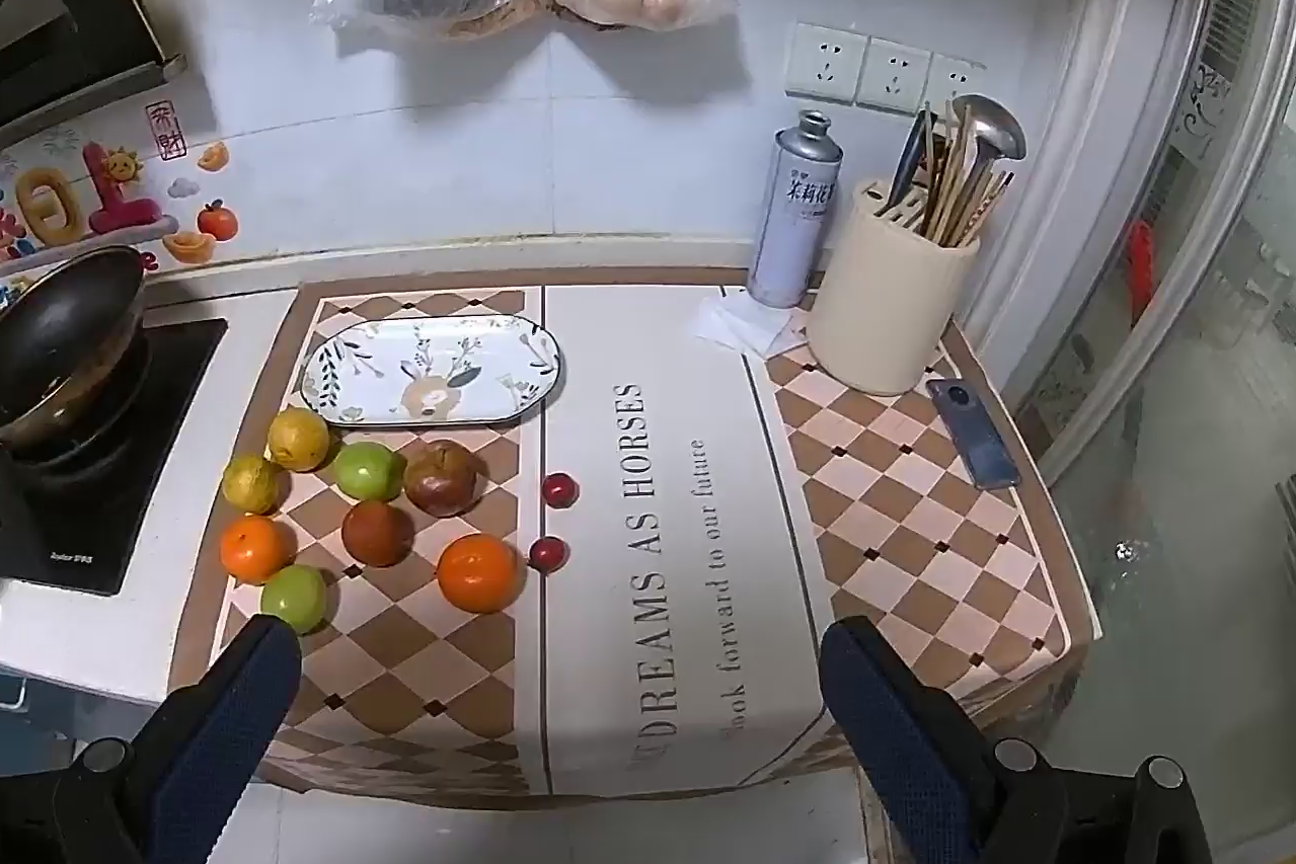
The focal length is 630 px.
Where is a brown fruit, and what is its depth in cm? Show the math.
Position in the image: (442, 477)
Endpoints: (425, 512), (459, 444)
Apparent span = √((459 - 425)² + (512 - 444)²) = 76 px
Actual span ≈ 6.6 cm
Distance = focal length · actual span / apparent span = 630 · 6.6 / 76 = 54.7 cm
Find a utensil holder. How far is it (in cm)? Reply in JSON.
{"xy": [887, 299], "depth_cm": 55.3}
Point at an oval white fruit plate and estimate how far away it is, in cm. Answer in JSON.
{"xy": [459, 368], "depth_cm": 66.4}
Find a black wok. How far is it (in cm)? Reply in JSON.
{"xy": [48, 354], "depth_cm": 61.6}
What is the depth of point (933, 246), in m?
0.49
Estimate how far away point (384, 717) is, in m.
0.44
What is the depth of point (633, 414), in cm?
62.6
